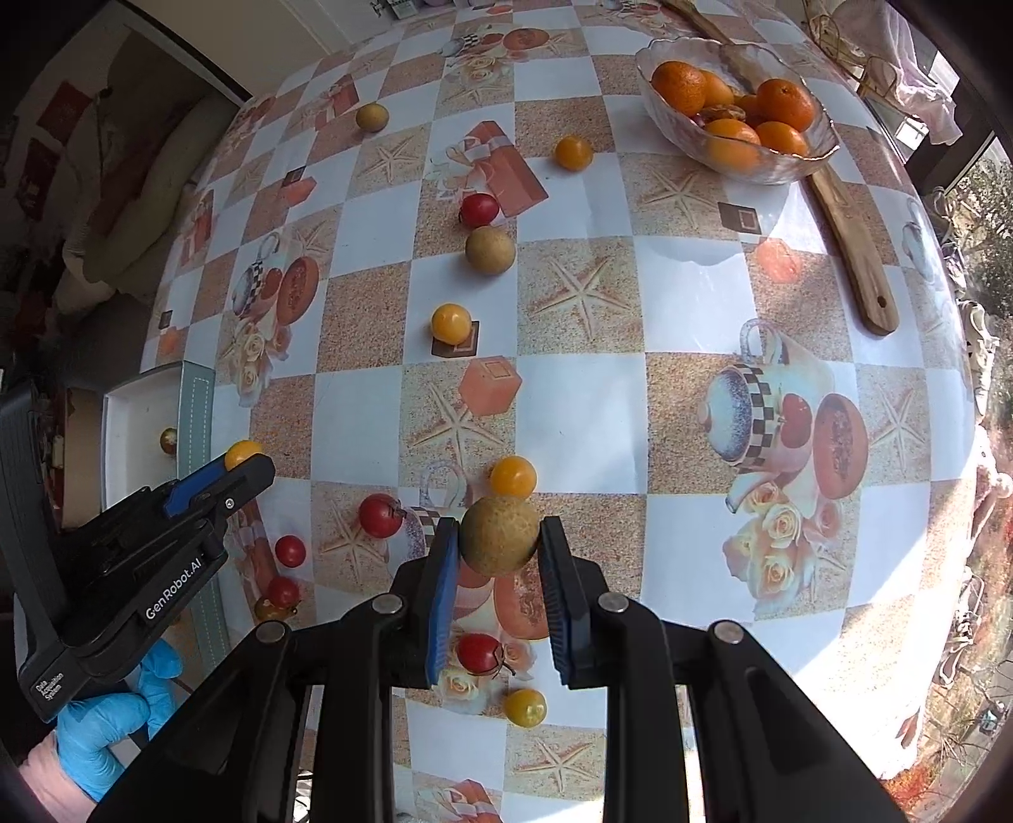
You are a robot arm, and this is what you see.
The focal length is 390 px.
How far is the round tan fruit at (497, 527) from me, looking through this camera (cm)? Digits only. 10.9
1 centimeter of clearance, enough for the round tan fruit at (497, 527)? No.
